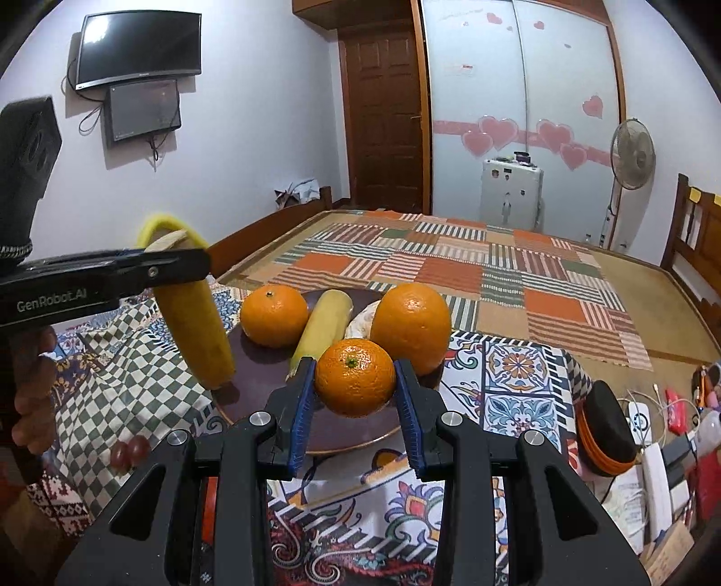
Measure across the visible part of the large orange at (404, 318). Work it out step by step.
Actual size ~ 5.4 cm
Edges: (380, 302), (447, 347)
Size in pixels = sqrt((447 - 380)**2 + (347 - 302)**2) = 81 px
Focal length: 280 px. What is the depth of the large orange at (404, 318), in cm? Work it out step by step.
Depth = focal length * actual size / size in pixels = 280 * 5.4 / 81 = 18.7 cm
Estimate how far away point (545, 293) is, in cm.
63.2
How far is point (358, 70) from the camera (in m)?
2.041
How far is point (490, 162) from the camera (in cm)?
134.0
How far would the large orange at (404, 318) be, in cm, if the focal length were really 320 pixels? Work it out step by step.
Depth = focal length * actual size / size in pixels = 320 * 5.4 / 81 = 21.3 cm
